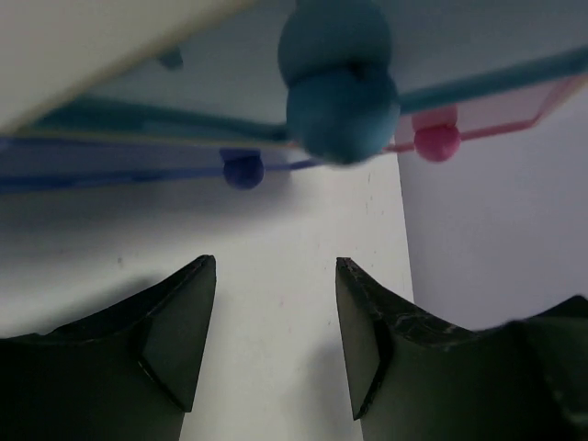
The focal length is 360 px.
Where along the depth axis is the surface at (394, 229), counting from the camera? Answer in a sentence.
The surface at (394, 229) lies at roughly 53.9 centimetres from the camera.
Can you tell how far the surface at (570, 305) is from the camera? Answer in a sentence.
From the viewpoint of this photo, the surface at (570, 305) is 24.3 centimetres away.
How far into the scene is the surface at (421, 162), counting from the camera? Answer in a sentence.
Relative to the camera, the surface at (421, 162) sits at a depth of 62.0 centimetres.
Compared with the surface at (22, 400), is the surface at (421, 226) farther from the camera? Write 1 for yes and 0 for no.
1
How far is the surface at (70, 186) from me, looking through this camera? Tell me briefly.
The depth of the surface at (70, 186) is 13.3 centimetres.
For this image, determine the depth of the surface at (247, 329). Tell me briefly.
The surface at (247, 329) sits 22.1 centimetres from the camera.
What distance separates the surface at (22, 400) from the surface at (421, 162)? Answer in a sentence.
The distance from the surface at (22, 400) to the surface at (421, 162) is 64.5 centimetres.
